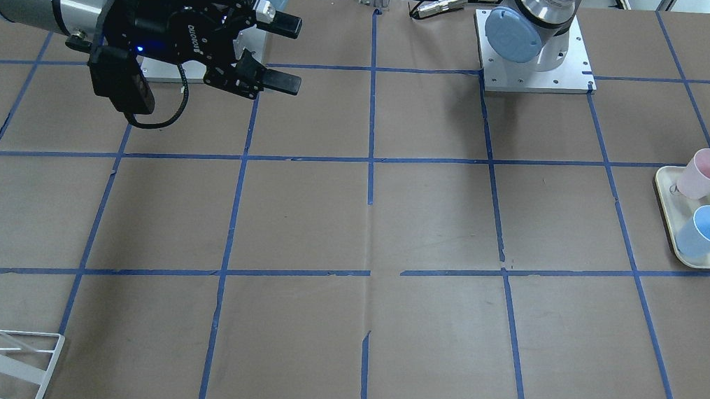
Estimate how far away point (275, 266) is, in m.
0.851
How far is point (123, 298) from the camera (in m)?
0.809
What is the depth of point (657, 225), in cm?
92.3
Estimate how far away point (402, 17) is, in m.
1.170
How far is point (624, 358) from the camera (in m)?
0.799
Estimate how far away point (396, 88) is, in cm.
107.0
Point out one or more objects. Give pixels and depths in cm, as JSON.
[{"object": "white wire cup rack", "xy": [3, 374], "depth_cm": 73.3}]
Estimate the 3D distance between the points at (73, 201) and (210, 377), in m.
0.433
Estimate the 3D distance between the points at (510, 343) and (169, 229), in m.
0.627
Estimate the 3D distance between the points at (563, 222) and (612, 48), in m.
0.505
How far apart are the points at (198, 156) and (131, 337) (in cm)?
35.2
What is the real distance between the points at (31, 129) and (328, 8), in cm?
67.4
